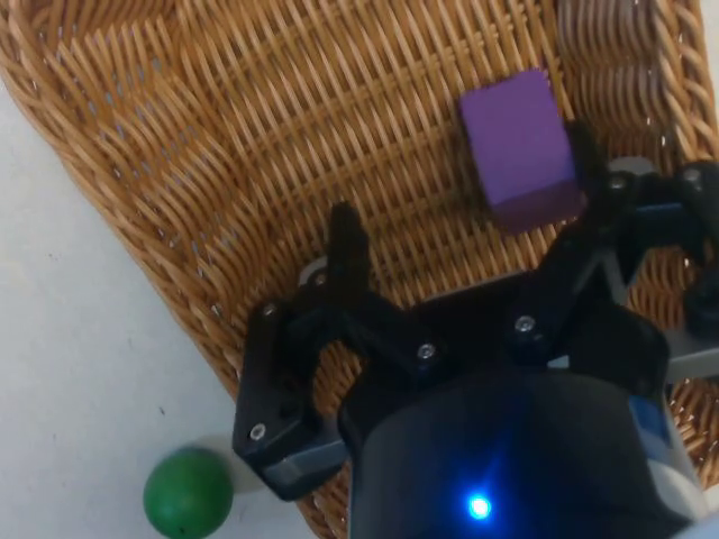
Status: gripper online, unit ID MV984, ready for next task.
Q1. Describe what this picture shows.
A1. A black robot gripper is held over a brown woven basket with a purple block in it, and a green ball sits on the pale surface outside.

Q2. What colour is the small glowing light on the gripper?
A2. Bright blue

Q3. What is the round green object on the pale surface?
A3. It looks like a small ball.

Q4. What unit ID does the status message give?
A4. The unit ID is MV984.

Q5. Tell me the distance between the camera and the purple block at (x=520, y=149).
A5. 23.1 cm

